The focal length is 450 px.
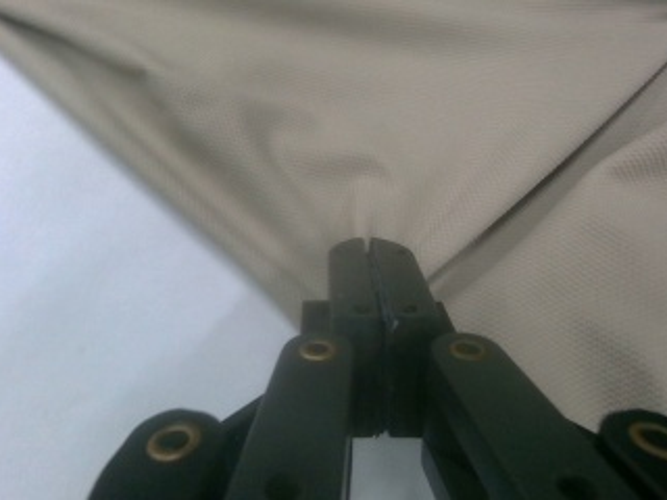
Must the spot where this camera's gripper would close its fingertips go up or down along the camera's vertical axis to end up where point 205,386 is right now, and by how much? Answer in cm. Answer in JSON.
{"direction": "down", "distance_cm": 2.6}

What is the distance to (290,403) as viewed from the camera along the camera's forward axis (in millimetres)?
60

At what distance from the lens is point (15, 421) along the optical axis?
0.332 ft

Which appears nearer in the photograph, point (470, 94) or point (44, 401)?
point (44, 401)

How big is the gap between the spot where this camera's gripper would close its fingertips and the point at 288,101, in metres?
0.051

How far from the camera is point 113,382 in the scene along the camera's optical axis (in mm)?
106

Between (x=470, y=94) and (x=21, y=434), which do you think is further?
(x=470, y=94)

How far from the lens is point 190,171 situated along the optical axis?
10.7 centimetres

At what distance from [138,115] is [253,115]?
1.16 inches

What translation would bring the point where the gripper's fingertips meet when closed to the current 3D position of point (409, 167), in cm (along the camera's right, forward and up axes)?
(1.2, 0.1, 2.7)

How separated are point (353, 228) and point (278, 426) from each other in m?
0.057

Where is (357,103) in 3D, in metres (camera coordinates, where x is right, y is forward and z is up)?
(0.007, 0.124, 0.041)

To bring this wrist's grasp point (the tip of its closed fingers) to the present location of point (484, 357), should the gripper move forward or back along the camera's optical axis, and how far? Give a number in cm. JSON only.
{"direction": "back", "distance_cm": 4.4}

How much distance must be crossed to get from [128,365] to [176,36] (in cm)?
9.2

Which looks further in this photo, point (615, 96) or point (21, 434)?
point (615, 96)

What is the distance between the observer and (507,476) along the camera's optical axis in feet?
0.159

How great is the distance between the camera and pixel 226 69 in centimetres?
12.2

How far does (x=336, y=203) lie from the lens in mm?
107

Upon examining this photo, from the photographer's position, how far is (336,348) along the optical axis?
71mm

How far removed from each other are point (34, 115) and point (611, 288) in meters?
0.158

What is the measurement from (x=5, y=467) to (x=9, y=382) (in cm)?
1.9

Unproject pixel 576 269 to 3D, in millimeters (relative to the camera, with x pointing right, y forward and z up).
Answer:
(54, 101, -4)

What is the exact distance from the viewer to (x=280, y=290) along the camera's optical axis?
9.8cm

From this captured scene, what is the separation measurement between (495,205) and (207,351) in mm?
77

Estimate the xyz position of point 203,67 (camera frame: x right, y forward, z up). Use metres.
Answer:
(-0.035, 0.121, 0.050)
